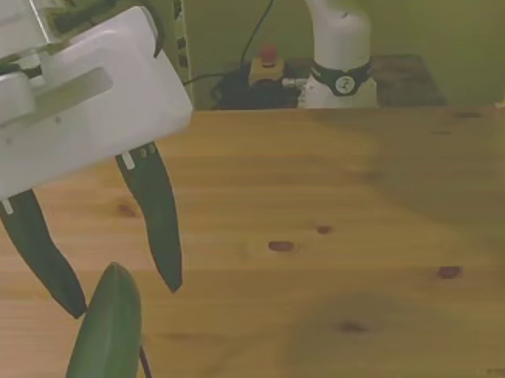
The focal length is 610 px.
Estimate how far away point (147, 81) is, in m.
0.36
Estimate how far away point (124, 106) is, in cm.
36.9
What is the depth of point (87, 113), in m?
0.38
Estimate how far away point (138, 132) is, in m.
0.37
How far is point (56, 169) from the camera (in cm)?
39.8
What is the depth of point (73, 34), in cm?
38.5
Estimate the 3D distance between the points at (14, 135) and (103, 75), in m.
0.08
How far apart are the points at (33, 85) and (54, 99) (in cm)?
1.6
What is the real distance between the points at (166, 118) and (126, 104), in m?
0.03
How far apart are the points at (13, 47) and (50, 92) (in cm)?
3.6
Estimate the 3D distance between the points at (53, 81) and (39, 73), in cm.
1.0
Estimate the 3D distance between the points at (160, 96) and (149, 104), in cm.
0.9
